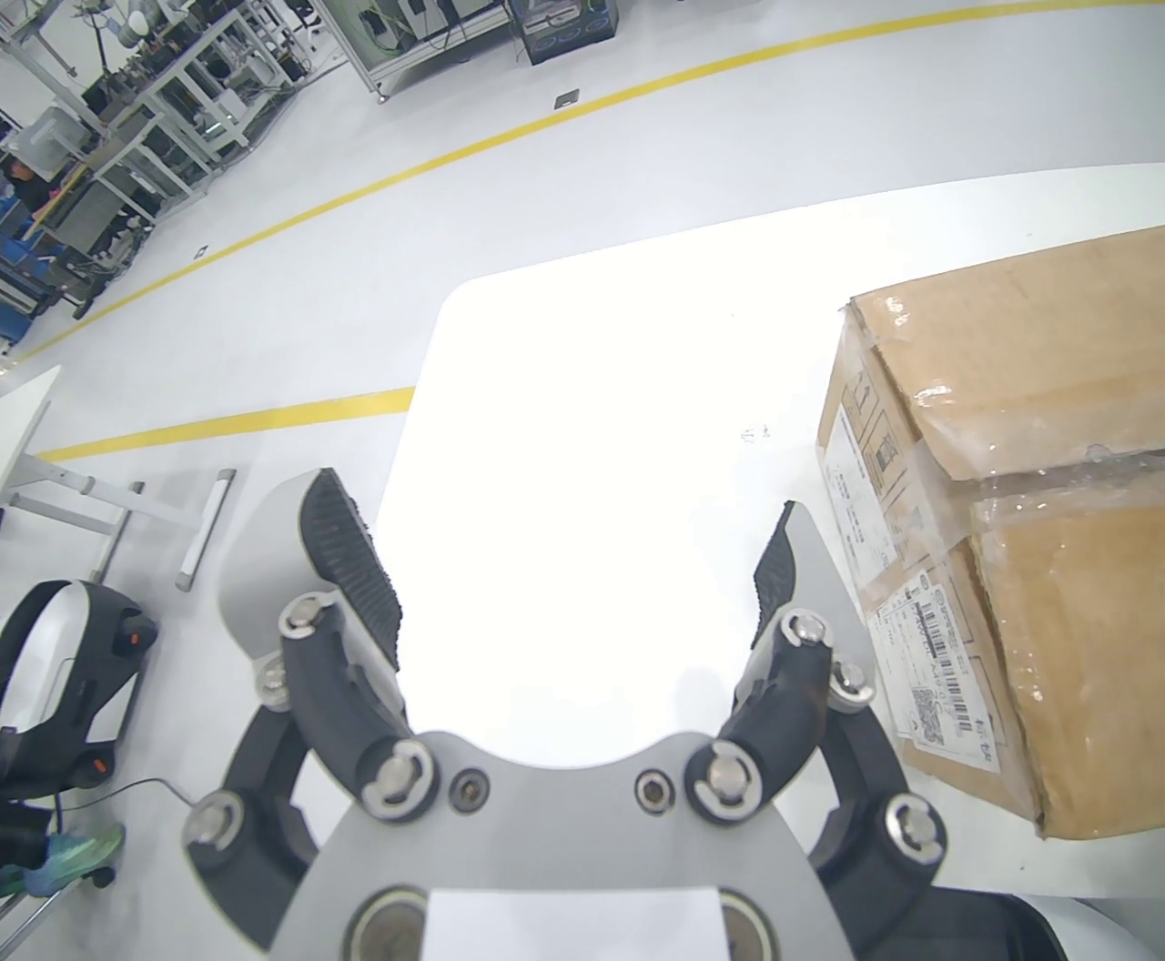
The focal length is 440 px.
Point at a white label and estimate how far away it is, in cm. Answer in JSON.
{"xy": [932, 689], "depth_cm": 20.9}
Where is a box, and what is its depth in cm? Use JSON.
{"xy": [993, 431], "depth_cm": 17.7}
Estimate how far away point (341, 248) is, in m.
2.061
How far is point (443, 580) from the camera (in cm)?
44.0
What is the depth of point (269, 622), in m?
0.088
